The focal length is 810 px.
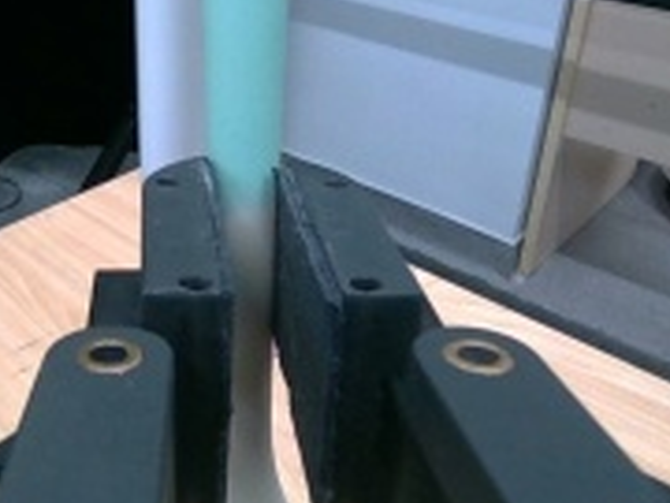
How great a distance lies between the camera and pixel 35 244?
66.7 centimetres

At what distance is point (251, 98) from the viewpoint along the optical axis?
0.303 feet

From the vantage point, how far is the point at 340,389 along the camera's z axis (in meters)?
0.082

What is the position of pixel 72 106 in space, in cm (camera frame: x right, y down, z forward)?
(-62.4, -34.4, 183.8)

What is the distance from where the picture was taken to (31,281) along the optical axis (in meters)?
0.623

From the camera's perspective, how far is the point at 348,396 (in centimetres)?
8.2

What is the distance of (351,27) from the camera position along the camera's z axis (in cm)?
175.3

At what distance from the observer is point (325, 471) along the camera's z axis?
0.086 meters

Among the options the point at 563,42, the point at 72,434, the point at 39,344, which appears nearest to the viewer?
the point at 72,434

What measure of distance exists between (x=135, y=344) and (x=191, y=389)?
11 millimetres

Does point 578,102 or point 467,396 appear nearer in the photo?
point 467,396

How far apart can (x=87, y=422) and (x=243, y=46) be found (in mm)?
47

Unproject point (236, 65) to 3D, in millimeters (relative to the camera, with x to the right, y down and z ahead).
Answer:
(-11, -21, 90)

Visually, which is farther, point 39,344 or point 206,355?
point 39,344

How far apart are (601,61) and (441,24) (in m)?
0.302

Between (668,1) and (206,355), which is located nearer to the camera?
(206,355)

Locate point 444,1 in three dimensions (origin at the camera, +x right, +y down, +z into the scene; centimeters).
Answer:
(20.8, -48.7, 160.8)

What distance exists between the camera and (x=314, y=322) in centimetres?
8.5

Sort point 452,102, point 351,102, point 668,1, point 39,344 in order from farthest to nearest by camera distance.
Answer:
point 351,102, point 452,102, point 668,1, point 39,344

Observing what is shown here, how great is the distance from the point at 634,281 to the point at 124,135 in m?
1.081

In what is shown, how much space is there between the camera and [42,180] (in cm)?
189.5

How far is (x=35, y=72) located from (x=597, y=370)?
1.464 m
